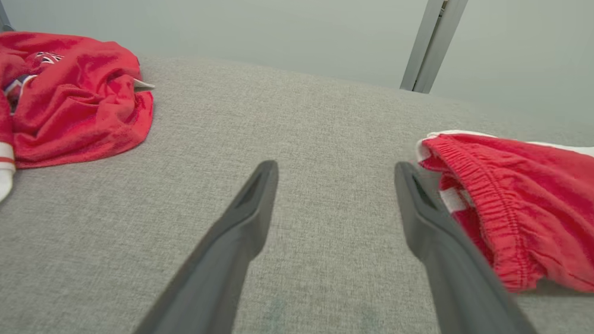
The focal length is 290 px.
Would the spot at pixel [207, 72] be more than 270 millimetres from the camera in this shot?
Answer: yes
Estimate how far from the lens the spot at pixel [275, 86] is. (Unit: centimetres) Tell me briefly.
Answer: The distance between the lens and the spot at pixel [275, 86] is 33.7 centimetres.
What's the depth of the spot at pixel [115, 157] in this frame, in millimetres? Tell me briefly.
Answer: The distance between the lens and the spot at pixel [115, 157] is 227 millimetres.
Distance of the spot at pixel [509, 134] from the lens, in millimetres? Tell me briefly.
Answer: The spot at pixel [509, 134] has a depth from the camera of 300 millimetres.
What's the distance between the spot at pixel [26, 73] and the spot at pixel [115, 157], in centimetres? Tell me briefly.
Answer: Straight-line distance, the spot at pixel [26, 73] to the spot at pixel [115, 157]: 10.8 centimetres.
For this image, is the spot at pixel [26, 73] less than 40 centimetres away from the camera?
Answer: yes
